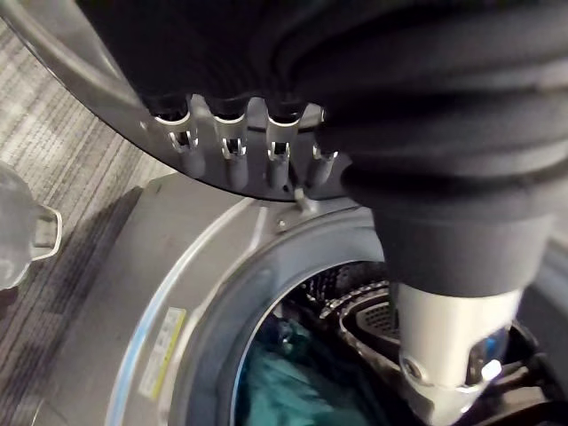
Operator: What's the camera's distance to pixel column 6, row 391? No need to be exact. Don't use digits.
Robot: Thirty-seven centimetres.
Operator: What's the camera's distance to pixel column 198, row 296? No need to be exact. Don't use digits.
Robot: Twenty-nine centimetres.
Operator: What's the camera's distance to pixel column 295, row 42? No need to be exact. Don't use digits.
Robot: Six centimetres.
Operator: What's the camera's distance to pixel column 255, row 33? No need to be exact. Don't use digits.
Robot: Six centimetres.
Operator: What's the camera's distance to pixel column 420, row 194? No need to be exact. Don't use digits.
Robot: Six centimetres.
